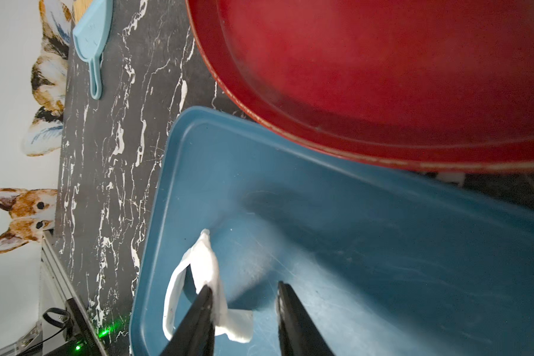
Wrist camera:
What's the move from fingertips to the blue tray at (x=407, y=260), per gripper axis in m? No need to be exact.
Right by 0.08 metres, up by 0.01 metres and forward by 0.01 metres
